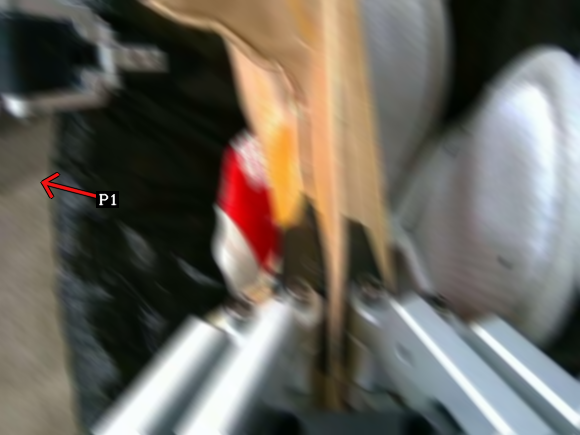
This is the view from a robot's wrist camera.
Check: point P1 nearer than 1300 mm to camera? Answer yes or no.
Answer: Yes
